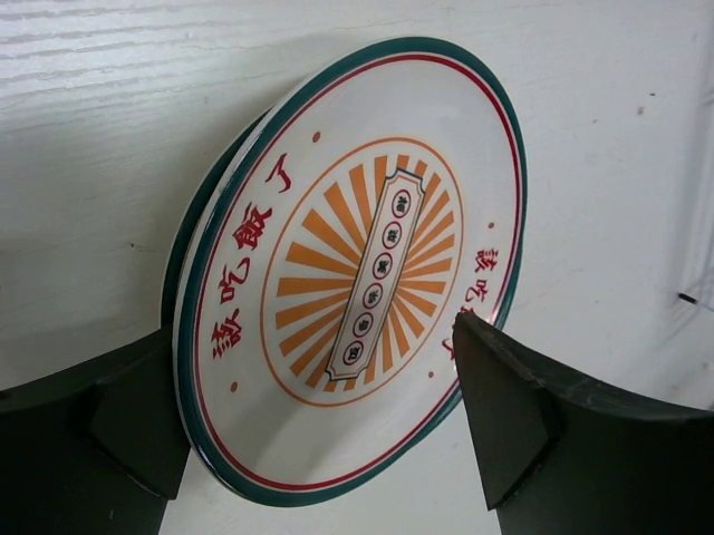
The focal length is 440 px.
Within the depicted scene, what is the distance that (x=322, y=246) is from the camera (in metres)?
0.15

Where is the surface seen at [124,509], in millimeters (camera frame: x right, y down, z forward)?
(-48, 51, 92)

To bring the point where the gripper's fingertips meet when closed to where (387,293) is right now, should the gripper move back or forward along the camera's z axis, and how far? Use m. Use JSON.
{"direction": "forward", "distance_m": 0.026}

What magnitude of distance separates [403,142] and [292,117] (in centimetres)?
4.9

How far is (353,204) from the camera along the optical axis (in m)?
0.15

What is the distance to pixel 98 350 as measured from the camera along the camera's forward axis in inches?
5.66

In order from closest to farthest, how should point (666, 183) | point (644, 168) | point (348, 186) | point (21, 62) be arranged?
point (21, 62) < point (348, 186) < point (644, 168) < point (666, 183)

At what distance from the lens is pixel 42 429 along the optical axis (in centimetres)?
6.8

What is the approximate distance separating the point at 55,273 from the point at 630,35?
1.057 feet

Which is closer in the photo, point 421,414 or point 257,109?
point 257,109

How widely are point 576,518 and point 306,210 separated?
0.11 meters

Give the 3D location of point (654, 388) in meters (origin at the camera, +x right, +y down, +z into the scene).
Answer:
(0.337, 0.129, 0.478)

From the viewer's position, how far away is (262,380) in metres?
0.15

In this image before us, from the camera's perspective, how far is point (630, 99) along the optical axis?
28.1 cm

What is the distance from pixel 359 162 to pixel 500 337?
0.07 m

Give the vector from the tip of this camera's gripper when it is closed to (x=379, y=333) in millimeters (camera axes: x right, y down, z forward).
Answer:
(18, 9, 30)

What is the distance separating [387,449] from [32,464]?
0.15m

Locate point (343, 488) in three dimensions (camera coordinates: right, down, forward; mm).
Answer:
(-2, 89, 179)

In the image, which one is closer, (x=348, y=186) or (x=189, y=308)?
(x=189, y=308)

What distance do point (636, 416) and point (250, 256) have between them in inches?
4.01

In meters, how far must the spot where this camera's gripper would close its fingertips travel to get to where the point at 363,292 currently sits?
0.02

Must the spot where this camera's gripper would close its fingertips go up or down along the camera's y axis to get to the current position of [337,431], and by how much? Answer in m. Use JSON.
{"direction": "down", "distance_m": 0.048}

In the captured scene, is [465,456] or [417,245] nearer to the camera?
[417,245]

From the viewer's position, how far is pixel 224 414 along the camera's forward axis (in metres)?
0.13

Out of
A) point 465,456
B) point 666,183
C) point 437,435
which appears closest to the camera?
point 437,435

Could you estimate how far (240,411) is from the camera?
141 mm

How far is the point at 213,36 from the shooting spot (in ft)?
0.45
